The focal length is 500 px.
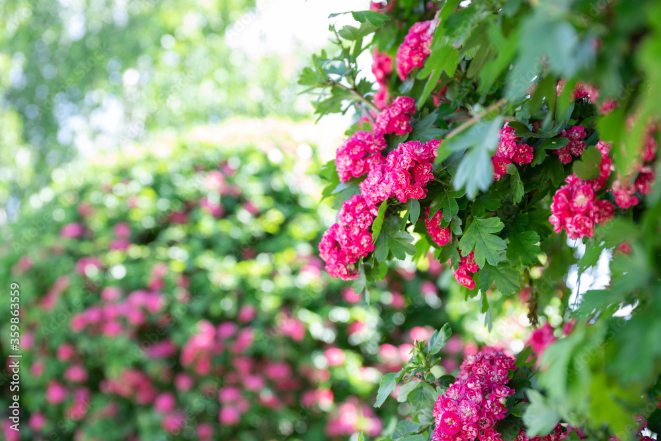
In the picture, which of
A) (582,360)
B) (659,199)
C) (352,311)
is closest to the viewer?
(659,199)

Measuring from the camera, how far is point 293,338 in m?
3.39

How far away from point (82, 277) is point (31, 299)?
20.5 inches

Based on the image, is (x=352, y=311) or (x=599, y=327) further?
(x=352, y=311)

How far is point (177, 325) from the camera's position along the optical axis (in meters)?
3.64

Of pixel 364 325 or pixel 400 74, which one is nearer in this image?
pixel 400 74

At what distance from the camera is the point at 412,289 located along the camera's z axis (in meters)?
3.73

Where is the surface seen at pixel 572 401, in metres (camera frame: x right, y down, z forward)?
(0.32, 0.24, 0.66)

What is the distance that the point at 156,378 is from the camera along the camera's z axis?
143 inches

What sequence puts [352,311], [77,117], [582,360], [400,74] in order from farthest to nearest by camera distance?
[77,117] > [352,311] > [400,74] > [582,360]

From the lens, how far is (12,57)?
1122cm

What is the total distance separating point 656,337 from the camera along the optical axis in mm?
580

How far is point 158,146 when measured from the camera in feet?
14.2

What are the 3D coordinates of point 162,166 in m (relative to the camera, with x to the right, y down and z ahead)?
(-1.36, -0.43, 4.07)

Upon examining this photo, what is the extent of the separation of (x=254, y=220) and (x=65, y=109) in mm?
10588

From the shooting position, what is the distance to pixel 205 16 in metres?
10.9

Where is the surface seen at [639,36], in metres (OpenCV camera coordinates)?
(0.39, -0.23, 0.63)

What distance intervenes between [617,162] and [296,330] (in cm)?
281

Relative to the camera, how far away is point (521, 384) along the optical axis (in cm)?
123

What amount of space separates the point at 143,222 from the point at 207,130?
3.57ft

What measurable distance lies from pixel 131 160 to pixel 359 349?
2.42 metres

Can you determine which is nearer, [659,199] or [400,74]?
[659,199]

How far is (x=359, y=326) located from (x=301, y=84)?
2.29m
